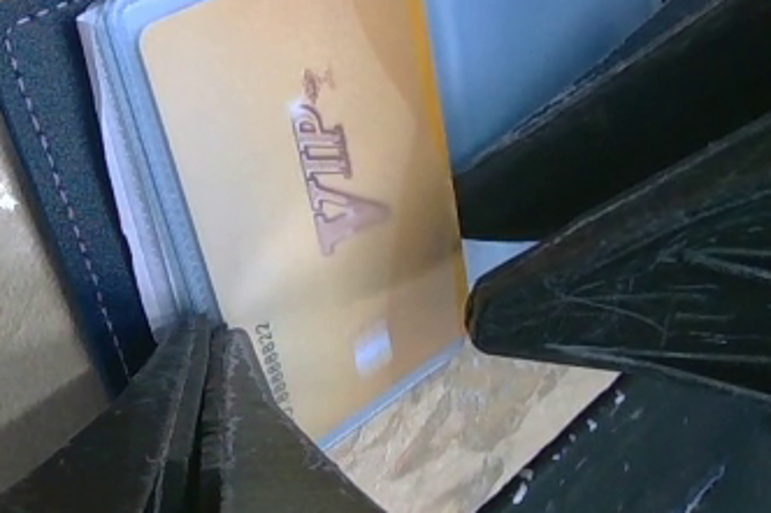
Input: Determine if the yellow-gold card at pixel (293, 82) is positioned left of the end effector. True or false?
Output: false
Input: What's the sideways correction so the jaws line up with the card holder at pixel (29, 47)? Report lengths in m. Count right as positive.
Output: -0.023
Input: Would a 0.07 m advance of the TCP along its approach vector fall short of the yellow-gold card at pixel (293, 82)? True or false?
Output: false
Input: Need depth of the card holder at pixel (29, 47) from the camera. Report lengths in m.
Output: 0.124
